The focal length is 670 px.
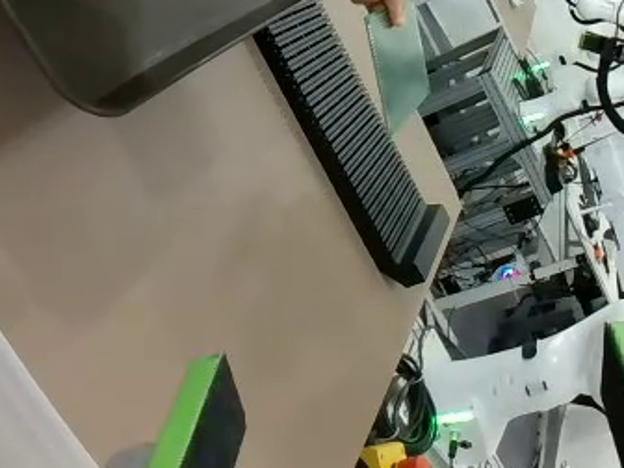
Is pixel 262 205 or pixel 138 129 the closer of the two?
pixel 138 129

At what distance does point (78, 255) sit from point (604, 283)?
8.691 ft

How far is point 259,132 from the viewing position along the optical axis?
0.709 metres

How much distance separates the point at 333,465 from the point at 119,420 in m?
0.262

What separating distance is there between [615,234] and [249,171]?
2317 mm

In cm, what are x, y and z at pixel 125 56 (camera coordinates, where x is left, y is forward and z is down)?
(13.4, 45.7, -12.4)

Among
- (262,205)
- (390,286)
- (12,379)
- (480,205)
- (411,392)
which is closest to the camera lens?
(12,379)

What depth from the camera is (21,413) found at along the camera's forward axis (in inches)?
11.67

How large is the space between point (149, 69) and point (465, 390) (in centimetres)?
78.0

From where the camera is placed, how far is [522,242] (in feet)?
9.700

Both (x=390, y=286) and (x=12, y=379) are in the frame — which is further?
(x=390, y=286)

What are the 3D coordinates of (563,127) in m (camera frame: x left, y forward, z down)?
(-1.091, 2.757, -0.451)

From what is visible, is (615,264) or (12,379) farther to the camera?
(615,264)

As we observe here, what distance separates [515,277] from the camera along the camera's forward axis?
116.75 inches

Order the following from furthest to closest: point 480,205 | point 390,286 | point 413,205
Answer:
point 480,205 > point 413,205 > point 390,286

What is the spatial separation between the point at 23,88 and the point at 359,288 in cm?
45.5

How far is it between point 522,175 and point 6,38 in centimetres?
245.8

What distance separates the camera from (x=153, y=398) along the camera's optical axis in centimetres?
48.2

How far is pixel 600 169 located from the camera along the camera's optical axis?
2.605 meters

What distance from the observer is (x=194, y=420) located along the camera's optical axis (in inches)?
4.79

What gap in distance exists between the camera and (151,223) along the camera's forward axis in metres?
0.536

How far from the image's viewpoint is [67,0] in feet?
1.388

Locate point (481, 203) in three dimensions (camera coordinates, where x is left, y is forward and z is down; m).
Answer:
(-0.754, 2.932, -0.130)
